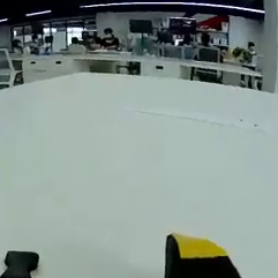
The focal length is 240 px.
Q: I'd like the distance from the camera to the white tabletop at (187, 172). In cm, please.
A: 25.4 centimeters.
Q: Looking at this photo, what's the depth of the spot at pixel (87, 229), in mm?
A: 163 millimeters.
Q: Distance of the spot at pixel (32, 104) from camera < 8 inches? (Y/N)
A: N.
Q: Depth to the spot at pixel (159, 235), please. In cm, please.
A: 16.4 centimeters.
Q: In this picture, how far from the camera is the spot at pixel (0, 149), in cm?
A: 26.6 centimeters.
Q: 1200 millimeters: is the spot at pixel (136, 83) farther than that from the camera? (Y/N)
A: N.
